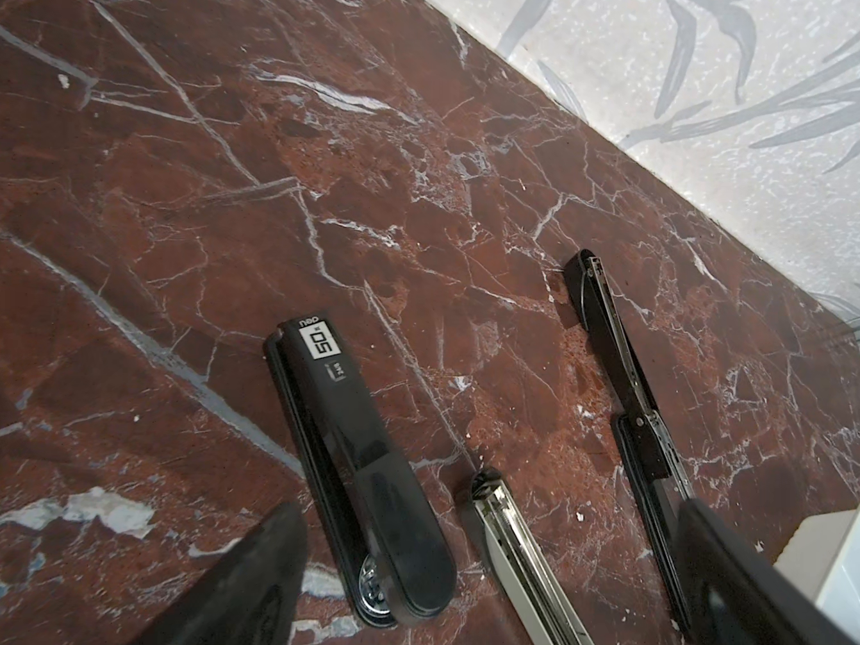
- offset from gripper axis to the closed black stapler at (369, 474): Left by 53 millimeters, down by 75 millimeters
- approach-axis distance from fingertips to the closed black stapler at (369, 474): 77 millimeters
